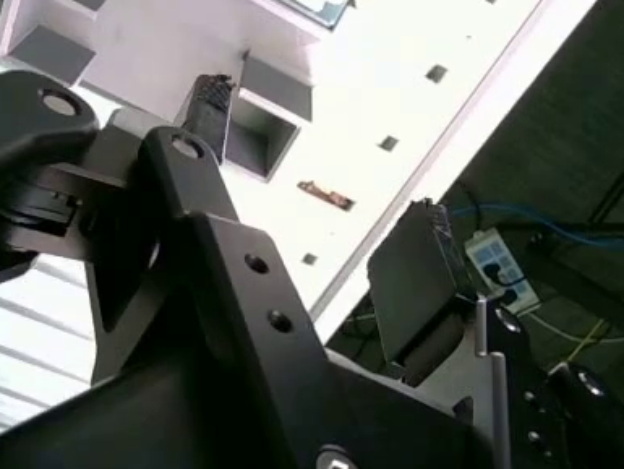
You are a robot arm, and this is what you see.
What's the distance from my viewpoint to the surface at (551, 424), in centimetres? 10.0 centimetres
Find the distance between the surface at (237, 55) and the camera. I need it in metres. 0.294 metres
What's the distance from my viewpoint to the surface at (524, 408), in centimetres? 9.8 centimetres
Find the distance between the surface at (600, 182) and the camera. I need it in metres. 1.267 metres
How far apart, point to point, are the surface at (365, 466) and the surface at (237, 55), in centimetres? 25.0 centimetres
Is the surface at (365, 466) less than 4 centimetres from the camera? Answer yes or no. no
